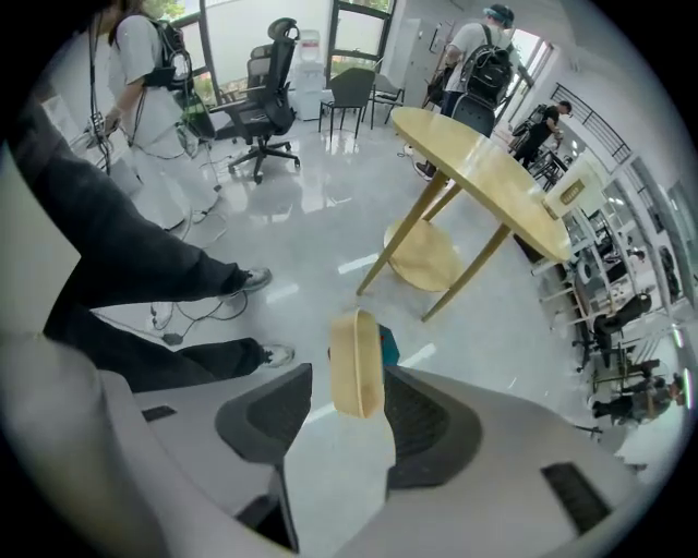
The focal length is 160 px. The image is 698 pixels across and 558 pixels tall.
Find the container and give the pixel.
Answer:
(357, 365)

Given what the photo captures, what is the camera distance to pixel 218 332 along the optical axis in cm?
70.4

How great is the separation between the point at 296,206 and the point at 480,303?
1.465 m

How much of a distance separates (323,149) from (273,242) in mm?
1255

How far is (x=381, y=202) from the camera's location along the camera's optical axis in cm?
118.7

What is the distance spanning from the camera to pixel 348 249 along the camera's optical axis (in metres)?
0.978

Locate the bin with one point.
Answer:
(389,348)

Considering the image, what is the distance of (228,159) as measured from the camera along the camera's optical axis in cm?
124.8

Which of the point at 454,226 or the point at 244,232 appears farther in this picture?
the point at 454,226

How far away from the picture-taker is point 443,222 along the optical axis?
1215mm

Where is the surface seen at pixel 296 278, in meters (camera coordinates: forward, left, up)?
(0.868, 0.288, 0.026)

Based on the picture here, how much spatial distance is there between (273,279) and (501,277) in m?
1.730

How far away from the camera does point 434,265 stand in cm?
67.4

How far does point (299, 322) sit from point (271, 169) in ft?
4.468

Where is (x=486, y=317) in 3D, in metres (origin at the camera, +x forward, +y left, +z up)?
(0.937, -0.959, -0.240)

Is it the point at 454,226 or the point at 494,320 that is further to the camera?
the point at 454,226

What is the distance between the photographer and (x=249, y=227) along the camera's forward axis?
95.7 centimetres

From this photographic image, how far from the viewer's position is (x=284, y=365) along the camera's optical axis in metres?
0.687

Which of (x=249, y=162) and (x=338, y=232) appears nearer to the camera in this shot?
(x=338, y=232)
